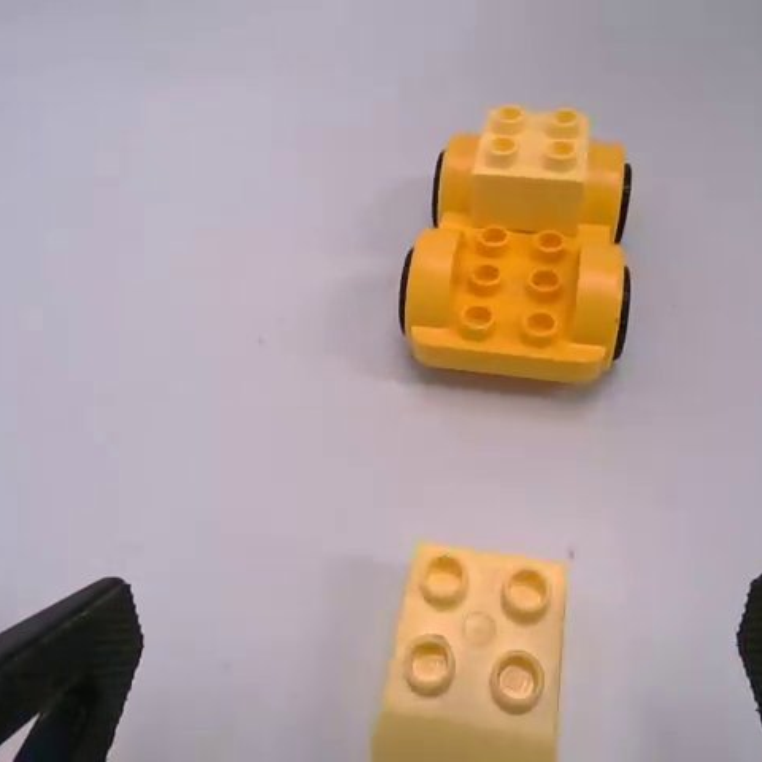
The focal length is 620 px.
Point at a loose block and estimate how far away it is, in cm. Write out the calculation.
Pixel: (472, 735)
Edges: (394, 652), (561, 661)
Apparent size = sqrt((561 - 394)^2 + (661 - 652)^2) = 167 px
Actual size ≈ 3.1 cm
Distance from the camera = focal length * actual size / apparent size = 620 * 3.1 / 167 = 11.5 cm
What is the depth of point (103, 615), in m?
0.084
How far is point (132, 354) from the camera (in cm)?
18.9
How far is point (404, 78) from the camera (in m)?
0.281
